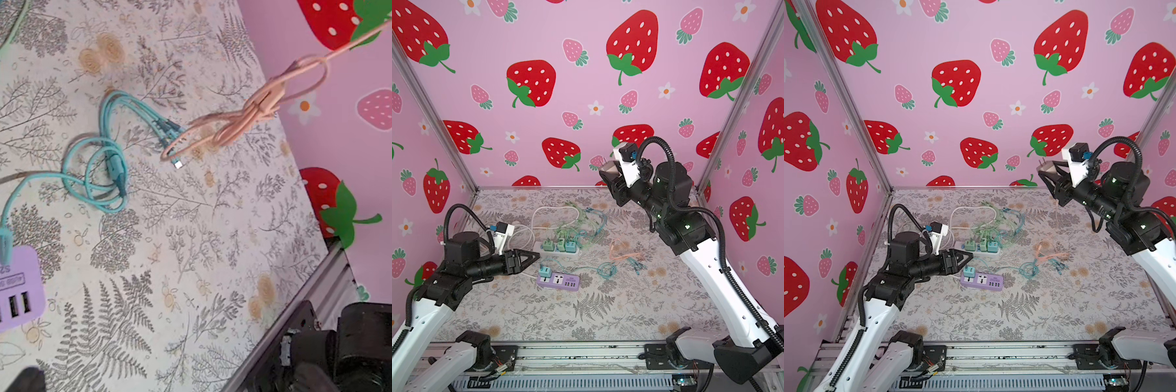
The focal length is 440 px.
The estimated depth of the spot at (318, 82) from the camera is 76.5 cm.
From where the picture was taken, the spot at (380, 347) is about 49.6 cm away.
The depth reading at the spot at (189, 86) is 55.8 cm.
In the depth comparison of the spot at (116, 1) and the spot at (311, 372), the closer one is the spot at (311, 372).
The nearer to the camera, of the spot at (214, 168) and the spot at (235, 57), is the spot at (214, 168).
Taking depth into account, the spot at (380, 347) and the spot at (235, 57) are 41.8 cm apart.
